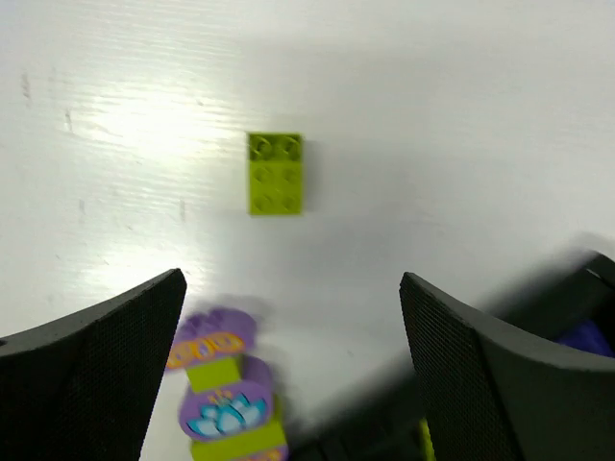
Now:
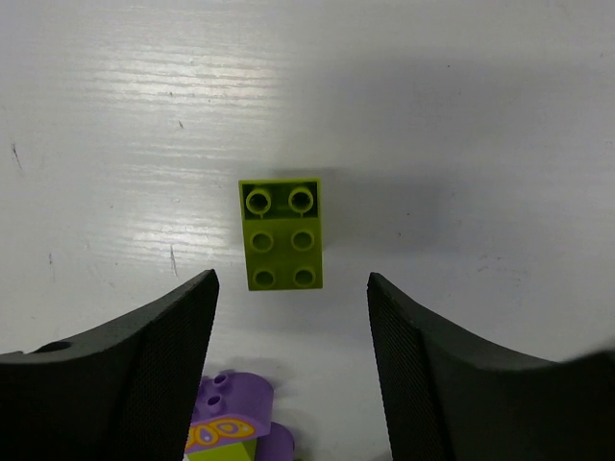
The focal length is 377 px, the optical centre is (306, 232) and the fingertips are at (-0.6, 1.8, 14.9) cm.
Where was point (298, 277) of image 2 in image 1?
[285, 202]
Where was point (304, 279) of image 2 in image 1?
[289, 205]
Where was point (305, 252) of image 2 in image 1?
[291, 184]
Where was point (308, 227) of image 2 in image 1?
[295, 167]
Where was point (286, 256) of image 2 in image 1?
[278, 187]
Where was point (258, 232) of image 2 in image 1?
[260, 168]
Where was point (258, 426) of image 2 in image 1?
[246, 343]
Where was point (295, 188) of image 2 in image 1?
[286, 138]
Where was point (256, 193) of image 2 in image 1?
[260, 141]
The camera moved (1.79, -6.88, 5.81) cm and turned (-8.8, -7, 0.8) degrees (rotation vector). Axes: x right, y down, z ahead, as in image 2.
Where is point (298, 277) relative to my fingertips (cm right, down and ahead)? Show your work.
Same point in image 1: (285, 202)
Lens distortion: small
Without the rotation = (285, 202) rotated by (8.8, 7, -0.8) degrees = (330, 142)
Disparity in y = 142 − 277 = -135 px
Pixels from centre = 142 − 232 = -90 px
Depth = (focal length × move down − pixels from centre × move ahead) ÷ disparity = (377 × (-6.88) − (-90) × 5.81) ÷ (-135) = (-2593.76 − (-522.9)) ÷ (-135) = -2070.86 ÷ (-135) = 15.3 cm
Right of the camera = (x − centre x) × depth ÷ focal length = (298 − 306) × 15.3 ÷ 377 = -0.3 cm
Down from the camera = (y − centre y) × depth ÷ focal length = (277 − 232) × 15.3 ÷ 377 = 1.8 cm
From the fingertips = (right, down, depth) − fingertips = (-0.3, 1.8, 15.3) − (-0.6, 1.8, 14.9) = (0.3, 0.0, 0.4) cm
Is that point where the fingertips would close? yes
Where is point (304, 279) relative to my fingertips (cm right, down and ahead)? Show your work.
Same point in image 1: (289, 205)
Lens distortion: small
Without the rotation = (289, 205) rotated by (8.8, 7, -0.8) degrees = (335, 145)
Disparity in y = 145 − 279 = -134 px
Pixels from centre = 145 − 232 = -87 px
Depth = (focal length × move down − pixels from centre × move ahead) ÷ disparity = (377 × (-6.88) − (-87) × 5.81) ÷ (-134) = (-2593.76 − (-505.47)) ÷ (-134) = -2088.29 ÷ (-134) = 15.6 cm
Right of the camera = (x − centre x) × depth ÷ focal length = (304 − 306) × 15.6 ÷ 377 = -0.1 cm
Down from the camera = (y − centre y) × depth ÷ focal length = (279 − 232) × 15.6 ÷ 377 = 1.9 cm
From the fingertips = (right, down, depth) − fingertips = (-0.1, 1.9, 15.6) − (-0.6, 1.8, 14.9) = (0.5, 0.1, 0.7) cm
Is that point where the fingertips would close? yes
